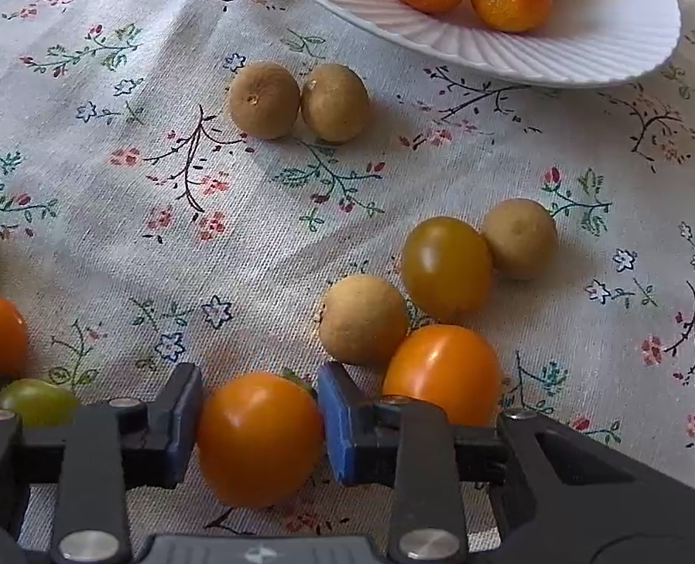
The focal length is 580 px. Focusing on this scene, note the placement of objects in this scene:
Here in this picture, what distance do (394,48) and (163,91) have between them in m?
0.100

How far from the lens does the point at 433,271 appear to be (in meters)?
0.164

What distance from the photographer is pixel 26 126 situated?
0.613ft

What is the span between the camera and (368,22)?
17.8 centimetres

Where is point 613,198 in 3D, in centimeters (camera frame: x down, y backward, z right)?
(-3.0, -20.2, 10.2)

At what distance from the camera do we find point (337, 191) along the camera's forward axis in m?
0.195

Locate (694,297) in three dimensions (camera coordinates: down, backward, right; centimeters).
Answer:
(0.8, -18.8, 13.1)

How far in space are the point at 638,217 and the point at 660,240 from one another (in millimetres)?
12

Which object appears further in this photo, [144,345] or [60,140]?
[60,140]

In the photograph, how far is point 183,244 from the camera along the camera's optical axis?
176 millimetres

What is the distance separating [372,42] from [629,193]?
4.89 inches

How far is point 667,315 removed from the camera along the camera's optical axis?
183 millimetres

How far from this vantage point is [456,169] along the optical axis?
20.2cm

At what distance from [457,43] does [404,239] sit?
3.01 inches

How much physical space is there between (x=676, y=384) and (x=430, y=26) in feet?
0.534

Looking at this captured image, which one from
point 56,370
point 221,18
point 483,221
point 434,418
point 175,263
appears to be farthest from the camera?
point 221,18

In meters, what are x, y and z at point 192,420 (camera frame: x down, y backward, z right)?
(0.030, -0.118, -0.033)

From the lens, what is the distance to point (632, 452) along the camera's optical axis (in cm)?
16.0

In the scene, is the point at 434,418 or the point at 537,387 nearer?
the point at 434,418

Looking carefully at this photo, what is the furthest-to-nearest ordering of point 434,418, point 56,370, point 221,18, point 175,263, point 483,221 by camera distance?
1. point 221,18
2. point 483,221
3. point 175,263
4. point 56,370
5. point 434,418

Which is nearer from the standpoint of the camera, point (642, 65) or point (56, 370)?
point (56, 370)

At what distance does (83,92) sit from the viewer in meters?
0.199

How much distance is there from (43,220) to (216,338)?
2.85 inches
